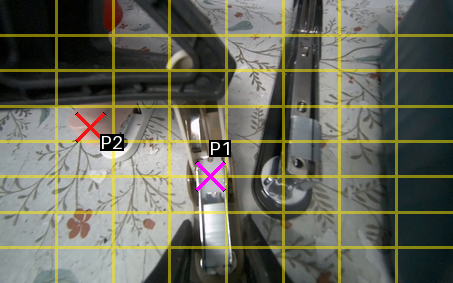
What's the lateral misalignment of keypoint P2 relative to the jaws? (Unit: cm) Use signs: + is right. -7.4
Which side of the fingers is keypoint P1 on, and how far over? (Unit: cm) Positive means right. -0.3
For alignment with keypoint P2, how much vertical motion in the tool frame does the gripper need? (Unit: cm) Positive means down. -5.1
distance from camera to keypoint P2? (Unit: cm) 9.4
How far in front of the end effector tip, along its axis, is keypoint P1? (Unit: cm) 0.8
